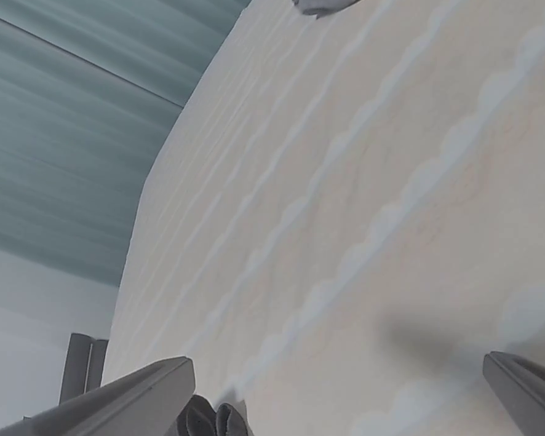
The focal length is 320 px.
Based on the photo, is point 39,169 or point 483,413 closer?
point 483,413

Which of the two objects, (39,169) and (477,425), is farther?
(39,169)

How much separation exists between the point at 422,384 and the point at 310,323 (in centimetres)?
7.8

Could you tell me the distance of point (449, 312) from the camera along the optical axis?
0.11 m

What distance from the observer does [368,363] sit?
0.13 m

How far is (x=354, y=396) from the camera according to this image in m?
0.13

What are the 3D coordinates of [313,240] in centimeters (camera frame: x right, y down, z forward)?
(2.5, 1.4, 20.0)

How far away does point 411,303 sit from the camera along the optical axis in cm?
12.5

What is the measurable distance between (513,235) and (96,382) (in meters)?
2.53

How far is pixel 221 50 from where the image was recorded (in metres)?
1.03

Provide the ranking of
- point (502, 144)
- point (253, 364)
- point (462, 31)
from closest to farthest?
point (502, 144) < point (462, 31) < point (253, 364)

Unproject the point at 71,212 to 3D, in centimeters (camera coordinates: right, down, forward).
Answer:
(-131.0, -2.6, 194.8)

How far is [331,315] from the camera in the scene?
165 mm

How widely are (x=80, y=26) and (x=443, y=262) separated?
1726 millimetres

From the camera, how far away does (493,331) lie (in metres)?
0.09

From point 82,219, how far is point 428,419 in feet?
7.58

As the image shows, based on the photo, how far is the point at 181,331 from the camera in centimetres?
35.9

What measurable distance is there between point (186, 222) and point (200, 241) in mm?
104

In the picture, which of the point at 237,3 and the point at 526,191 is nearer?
the point at 526,191

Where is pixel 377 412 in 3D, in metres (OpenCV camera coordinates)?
(0.042, 0.084, 0.120)

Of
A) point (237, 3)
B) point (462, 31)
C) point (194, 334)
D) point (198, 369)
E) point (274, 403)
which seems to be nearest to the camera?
point (462, 31)

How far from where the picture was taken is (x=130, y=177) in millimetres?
1837

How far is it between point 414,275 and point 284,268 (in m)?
0.10
